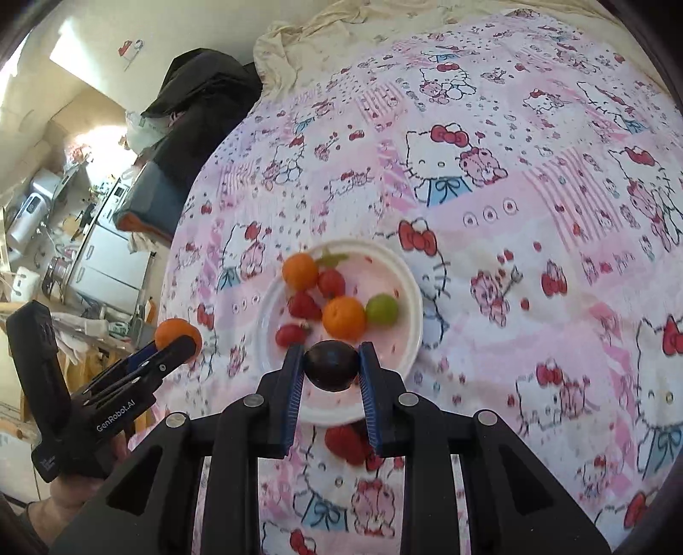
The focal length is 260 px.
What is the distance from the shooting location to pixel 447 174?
0.836ft

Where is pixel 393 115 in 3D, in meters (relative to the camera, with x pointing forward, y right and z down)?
(0.341, 0.097, -0.261)

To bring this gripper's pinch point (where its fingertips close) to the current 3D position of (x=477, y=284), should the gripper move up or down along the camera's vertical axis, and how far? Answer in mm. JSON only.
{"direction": "up", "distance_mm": 36}

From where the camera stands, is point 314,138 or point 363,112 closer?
point 363,112

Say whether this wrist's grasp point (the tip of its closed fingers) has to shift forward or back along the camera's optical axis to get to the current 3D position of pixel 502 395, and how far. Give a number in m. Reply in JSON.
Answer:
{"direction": "forward", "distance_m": 0.026}

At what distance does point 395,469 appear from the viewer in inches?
7.08

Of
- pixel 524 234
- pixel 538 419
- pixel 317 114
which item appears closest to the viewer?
pixel 538 419

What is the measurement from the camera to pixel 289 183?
1.359ft

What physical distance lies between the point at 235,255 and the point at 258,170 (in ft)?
0.647

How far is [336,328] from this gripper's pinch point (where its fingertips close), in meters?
0.116

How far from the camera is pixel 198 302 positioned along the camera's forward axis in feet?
1.274

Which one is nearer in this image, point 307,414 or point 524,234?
point 524,234

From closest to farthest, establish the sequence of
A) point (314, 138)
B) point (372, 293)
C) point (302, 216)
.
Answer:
1. point (372, 293)
2. point (302, 216)
3. point (314, 138)

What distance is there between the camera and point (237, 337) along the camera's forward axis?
35.2 centimetres

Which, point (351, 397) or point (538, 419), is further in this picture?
point (351, 397)

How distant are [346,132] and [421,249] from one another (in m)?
0.271

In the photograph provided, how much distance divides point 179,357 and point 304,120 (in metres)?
0.517

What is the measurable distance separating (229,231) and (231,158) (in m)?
0.220

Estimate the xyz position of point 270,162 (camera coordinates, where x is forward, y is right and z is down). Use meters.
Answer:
(0.476, -0.120, -0.241)

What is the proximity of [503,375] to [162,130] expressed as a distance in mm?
1311

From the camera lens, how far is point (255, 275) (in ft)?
1.156

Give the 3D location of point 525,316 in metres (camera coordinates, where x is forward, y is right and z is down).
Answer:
(0.173, 0.160, 0.027)

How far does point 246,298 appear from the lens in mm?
353

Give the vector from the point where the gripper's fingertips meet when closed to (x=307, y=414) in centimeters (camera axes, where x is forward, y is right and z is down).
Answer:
(10.5, -2.4, 9.1)

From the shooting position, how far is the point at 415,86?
1.098 ft

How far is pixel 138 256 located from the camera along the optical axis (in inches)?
85.61

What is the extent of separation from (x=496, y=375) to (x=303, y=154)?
0.440 m
